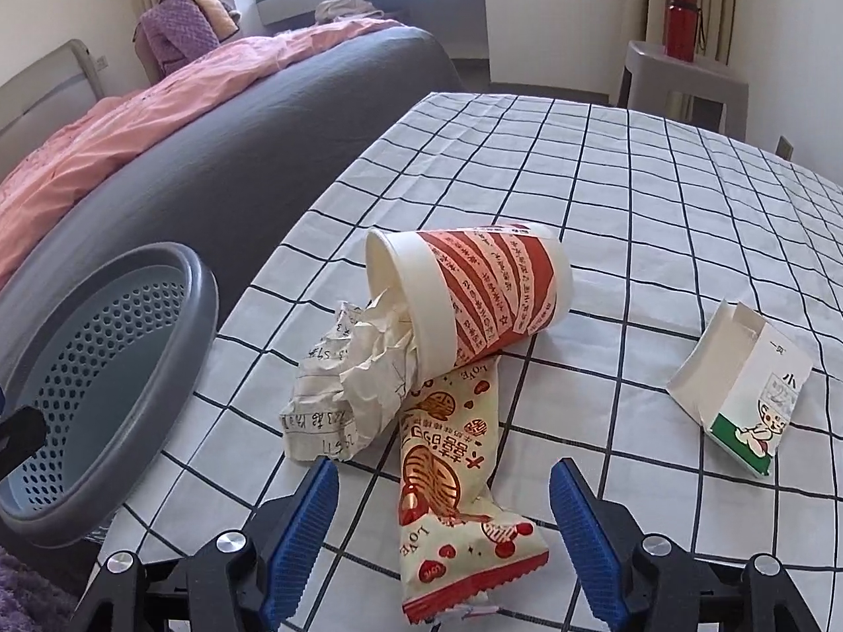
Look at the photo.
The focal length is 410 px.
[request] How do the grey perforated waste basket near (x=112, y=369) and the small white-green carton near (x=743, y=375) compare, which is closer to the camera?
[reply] The small white-green carton
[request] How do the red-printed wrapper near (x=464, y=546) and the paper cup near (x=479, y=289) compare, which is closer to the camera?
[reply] The red-printed wrapper
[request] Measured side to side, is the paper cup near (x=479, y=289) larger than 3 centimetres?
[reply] Yes
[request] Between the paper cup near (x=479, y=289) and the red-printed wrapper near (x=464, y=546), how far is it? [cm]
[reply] 9.4 centimetres
